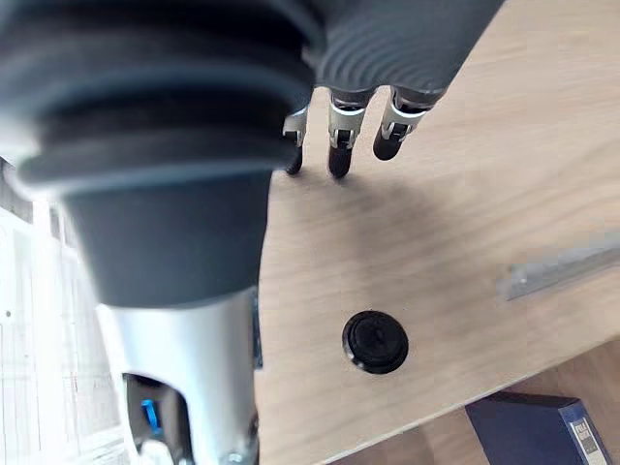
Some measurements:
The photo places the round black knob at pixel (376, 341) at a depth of sixteen centimetres.
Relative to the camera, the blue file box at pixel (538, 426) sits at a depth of forty-one centimetres.
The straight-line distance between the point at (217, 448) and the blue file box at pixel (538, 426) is fifty-four centimetres.
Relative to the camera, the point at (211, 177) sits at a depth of five centimetres.
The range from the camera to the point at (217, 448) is six centimetres.
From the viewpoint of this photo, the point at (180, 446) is six centimetres away.
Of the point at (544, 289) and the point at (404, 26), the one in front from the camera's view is the point at (404, 26).
